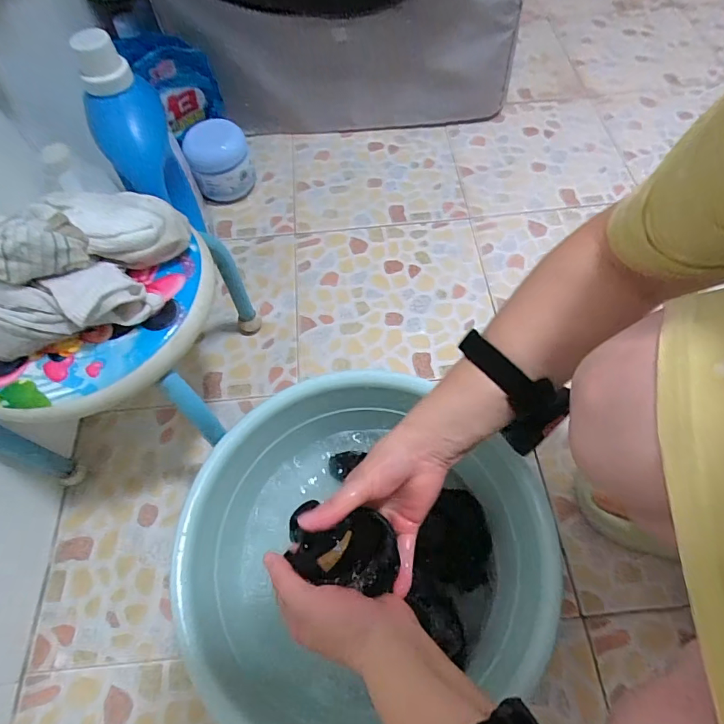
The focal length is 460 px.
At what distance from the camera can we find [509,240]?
77.2 centimetres

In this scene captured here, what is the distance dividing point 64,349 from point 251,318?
1.001ft

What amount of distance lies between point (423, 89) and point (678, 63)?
1.823 ft

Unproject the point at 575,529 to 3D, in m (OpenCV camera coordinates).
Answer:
(0.255, 0.200, 0.545)

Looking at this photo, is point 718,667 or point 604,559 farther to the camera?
point 604,559

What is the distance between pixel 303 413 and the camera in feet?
1.715

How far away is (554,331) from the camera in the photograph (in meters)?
0.343

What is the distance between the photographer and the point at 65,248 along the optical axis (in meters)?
0.358

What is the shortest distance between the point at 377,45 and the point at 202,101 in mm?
322

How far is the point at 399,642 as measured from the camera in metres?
0.301

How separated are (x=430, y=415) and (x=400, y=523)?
104 millimetres

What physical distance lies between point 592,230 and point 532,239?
1.509 feet

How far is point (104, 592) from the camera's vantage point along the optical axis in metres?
0.535

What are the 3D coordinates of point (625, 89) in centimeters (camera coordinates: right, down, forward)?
(54.5, -56.4, 94.4)

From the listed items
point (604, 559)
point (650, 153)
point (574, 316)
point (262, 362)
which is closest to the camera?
point (574, 316)

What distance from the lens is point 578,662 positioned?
482 millimetres

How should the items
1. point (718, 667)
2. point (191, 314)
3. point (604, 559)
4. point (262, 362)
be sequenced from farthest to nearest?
1. point (262, 362)
2. point (604, 559)
3. point (191, 314)
4. point (718, 667)

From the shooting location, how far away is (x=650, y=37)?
1.010 meters

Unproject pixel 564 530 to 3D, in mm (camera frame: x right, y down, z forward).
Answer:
(243, 202, 546)

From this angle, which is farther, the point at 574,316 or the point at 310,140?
the point at 310,140

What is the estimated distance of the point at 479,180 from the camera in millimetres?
850

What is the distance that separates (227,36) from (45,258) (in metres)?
0.639
